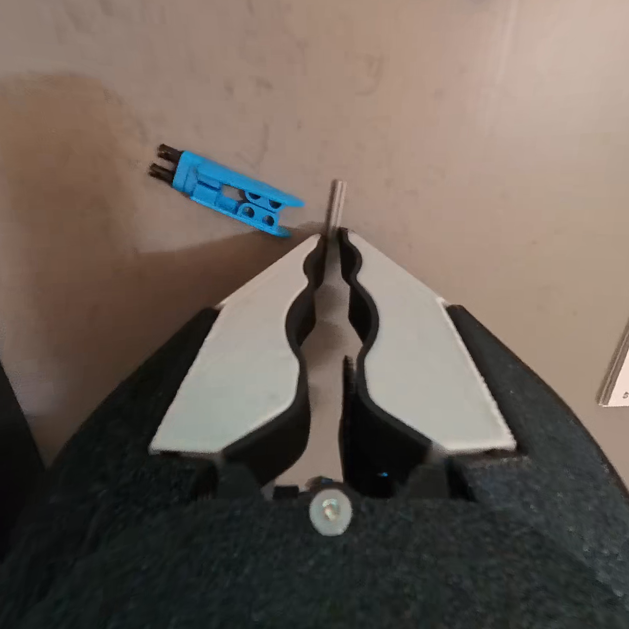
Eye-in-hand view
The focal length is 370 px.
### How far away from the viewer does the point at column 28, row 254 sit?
About 16 cm

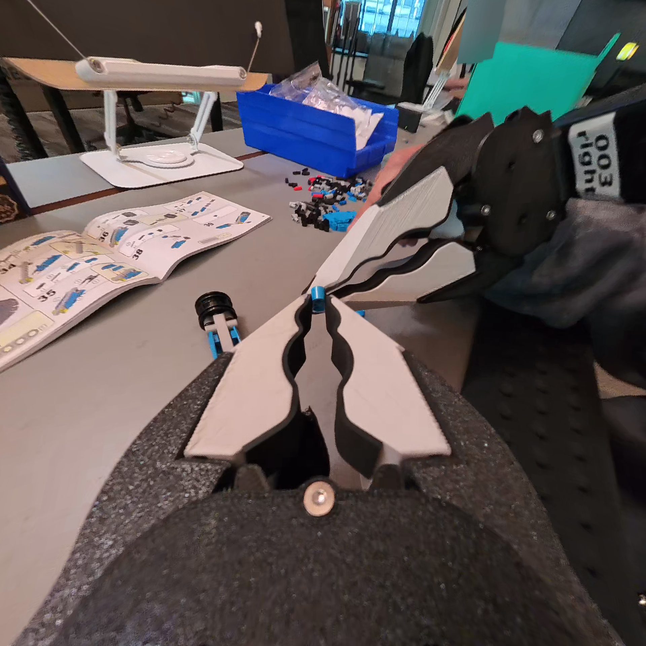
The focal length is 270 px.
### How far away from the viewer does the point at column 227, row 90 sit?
About 41 cm

